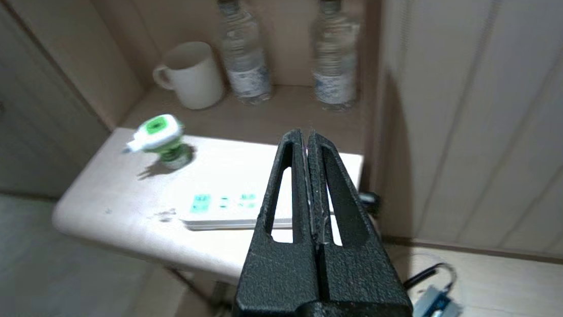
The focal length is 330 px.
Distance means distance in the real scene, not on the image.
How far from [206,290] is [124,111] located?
2.567 ft

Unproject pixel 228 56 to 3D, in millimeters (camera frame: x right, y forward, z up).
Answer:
(-92, 555, 173)

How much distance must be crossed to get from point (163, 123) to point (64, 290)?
1227 mm

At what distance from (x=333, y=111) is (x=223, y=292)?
33.68 inches

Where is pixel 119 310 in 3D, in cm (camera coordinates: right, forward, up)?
(-60.7, 121.6, -56.6)

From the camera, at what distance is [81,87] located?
0.55 metres

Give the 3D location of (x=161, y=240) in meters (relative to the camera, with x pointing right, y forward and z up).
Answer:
(-0.177, 0.481, -0.120)

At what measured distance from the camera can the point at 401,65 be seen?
37.5 cm

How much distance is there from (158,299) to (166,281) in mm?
68

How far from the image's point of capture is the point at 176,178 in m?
0.55

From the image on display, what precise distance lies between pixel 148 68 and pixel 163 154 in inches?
10.67

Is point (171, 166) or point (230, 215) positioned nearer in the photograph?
point (230, 215)

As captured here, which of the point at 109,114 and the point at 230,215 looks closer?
the point at 230,215

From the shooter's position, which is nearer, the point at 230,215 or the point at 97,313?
the point at 230,215

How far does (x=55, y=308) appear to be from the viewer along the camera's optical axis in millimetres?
1272

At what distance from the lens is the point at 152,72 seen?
711 mm

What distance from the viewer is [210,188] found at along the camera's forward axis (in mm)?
518

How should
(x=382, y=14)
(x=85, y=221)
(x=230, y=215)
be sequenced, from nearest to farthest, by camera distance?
1. (x=382, y=14)
2. (x=230, y=215)
3. (x=85, y=221)

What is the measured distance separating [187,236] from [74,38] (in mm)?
375

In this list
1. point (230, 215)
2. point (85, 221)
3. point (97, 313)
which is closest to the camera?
point (230, 215)

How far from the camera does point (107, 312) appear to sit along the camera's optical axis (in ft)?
3.99

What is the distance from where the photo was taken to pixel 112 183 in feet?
1.86

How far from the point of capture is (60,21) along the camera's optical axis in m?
0.50
